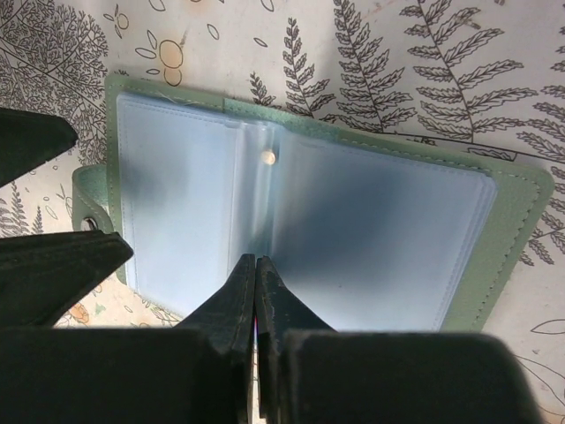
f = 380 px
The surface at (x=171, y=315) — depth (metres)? roughly 0.194 metres
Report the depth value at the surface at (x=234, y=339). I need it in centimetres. roughly 7.1 centimetres
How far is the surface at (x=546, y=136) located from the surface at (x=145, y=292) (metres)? roughly 0.167 metres
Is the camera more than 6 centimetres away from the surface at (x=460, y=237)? yes
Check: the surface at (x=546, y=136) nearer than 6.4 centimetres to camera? no
